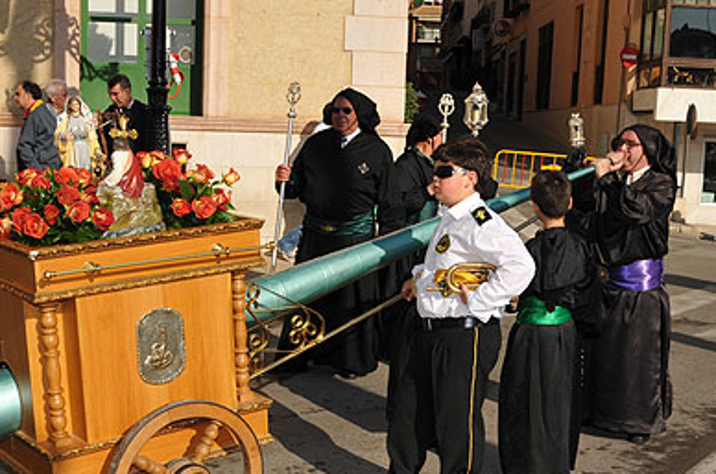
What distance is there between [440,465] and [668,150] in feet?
7.69

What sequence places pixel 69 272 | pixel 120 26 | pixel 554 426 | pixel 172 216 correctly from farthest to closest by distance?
pixel 120 26 → pixel 554 426 → pixel 172 216 → pixel 69 272

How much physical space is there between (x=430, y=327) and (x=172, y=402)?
4.19 ft

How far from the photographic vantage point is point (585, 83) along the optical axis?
97.8 ft

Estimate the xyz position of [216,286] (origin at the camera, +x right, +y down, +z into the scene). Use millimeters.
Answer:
(-592, 209, 3887)

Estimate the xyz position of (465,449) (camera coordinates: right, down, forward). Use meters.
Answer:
(0.50, 0.98, 4.32)

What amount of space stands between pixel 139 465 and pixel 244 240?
1.03 metres

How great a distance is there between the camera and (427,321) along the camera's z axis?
4363mm

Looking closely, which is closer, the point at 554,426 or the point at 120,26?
the point at 554,426

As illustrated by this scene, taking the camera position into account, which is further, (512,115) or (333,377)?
(512,115)

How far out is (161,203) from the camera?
4.07 m

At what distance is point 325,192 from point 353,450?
2109 millimetres

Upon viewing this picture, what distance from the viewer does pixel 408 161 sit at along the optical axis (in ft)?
24.8

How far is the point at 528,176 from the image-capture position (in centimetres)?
2382

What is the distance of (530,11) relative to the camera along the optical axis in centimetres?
3973

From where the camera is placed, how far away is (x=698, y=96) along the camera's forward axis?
897 inches

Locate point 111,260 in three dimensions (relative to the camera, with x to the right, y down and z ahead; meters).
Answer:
(-0.94, 0.09, 3.51)

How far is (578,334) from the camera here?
5.04 meters

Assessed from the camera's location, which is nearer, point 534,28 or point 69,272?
point 69,272

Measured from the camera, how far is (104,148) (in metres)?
4.63

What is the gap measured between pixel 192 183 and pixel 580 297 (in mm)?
2137

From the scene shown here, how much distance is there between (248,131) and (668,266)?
265 inches

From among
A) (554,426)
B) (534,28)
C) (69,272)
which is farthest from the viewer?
(534,28)
